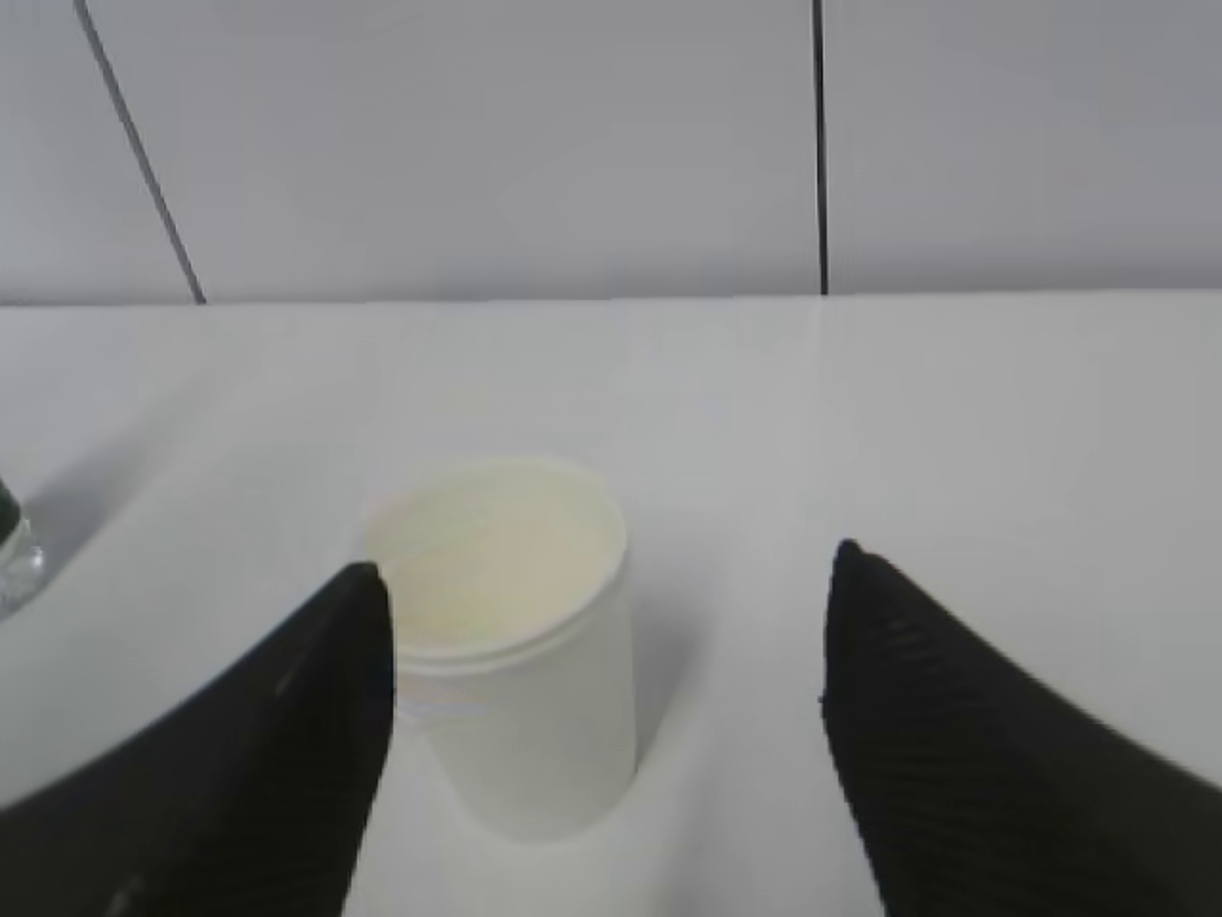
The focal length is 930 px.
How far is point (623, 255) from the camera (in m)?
0.532
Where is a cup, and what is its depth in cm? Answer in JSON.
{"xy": [508, 648], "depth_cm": 20.8}
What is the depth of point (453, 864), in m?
0.256
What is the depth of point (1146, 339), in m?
0.414
